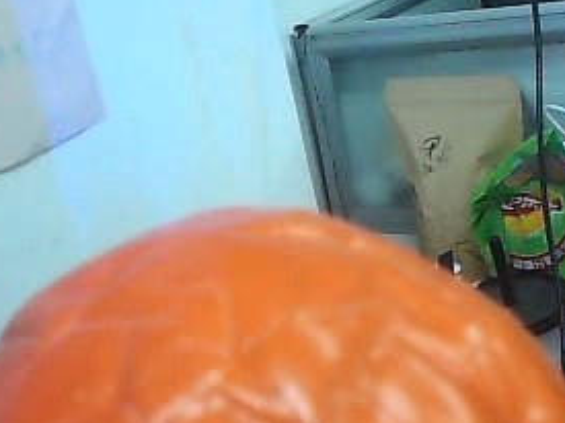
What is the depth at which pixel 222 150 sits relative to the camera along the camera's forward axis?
1078 millimetres

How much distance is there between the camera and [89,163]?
3.024 ft

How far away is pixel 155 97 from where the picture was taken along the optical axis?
989mm

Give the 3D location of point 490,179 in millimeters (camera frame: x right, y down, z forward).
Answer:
(242, -36, 1075)

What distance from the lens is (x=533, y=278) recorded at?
1.045 metres

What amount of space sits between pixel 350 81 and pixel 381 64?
6.2cm

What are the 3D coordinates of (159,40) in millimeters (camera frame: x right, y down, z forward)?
(-132, -183, 991)

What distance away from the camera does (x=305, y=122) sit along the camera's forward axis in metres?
1.271

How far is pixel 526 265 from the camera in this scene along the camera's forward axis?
3.457 ft

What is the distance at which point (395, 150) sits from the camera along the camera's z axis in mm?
1350

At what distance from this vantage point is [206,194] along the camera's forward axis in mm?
1058

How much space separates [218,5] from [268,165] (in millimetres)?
208

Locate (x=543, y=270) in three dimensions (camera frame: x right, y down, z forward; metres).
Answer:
(0.294, 0.066, 1.047)

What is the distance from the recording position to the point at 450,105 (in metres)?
1.142
